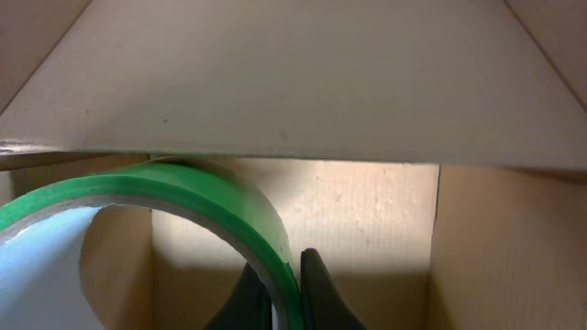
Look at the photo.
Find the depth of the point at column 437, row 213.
190 mm
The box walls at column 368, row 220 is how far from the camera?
190 mm
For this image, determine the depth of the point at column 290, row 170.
186 mm
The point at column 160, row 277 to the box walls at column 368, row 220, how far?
144 mm
